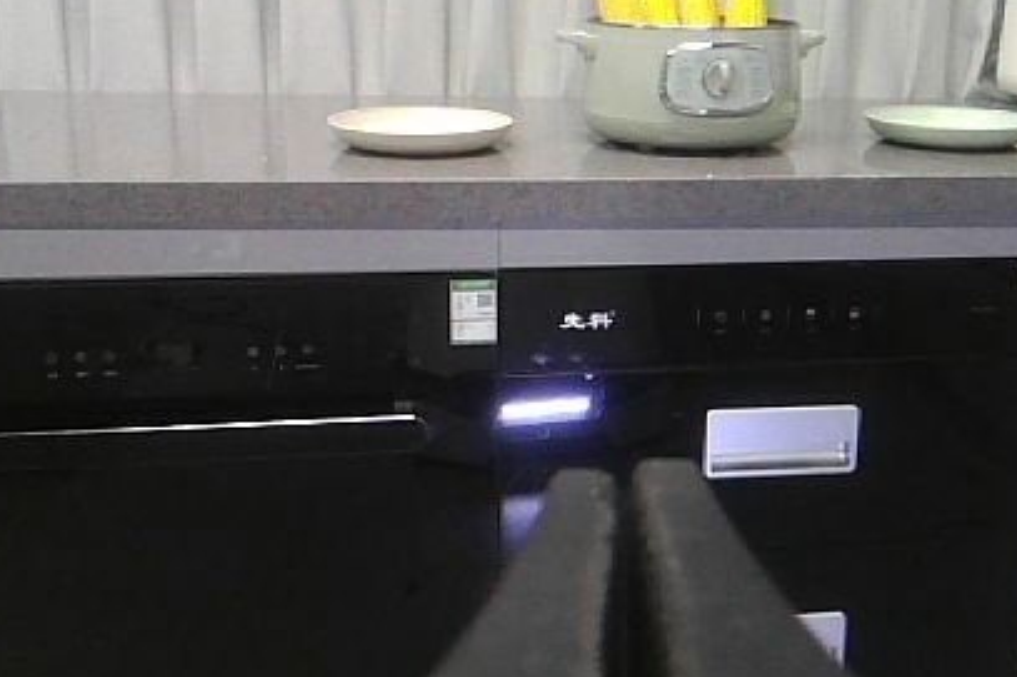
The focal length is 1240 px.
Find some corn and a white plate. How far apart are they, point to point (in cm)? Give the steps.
Corn: at (700, 1), depth: about 143.5 cm
White plate: at (378, 128), depth: about 135.9 cm
Difference in the image plane: about 39.0 cm
Depth difference = 143.5 - 135.9 = 7.6 cm
Straight-line distance = sqrt(difference in the image plane^2 + depth difference^2) = sqrt(39.0^2 + 7.6^2) = 39.7 cm
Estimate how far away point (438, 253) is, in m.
1.171
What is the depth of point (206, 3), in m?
1.685
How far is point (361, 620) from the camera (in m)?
1.241
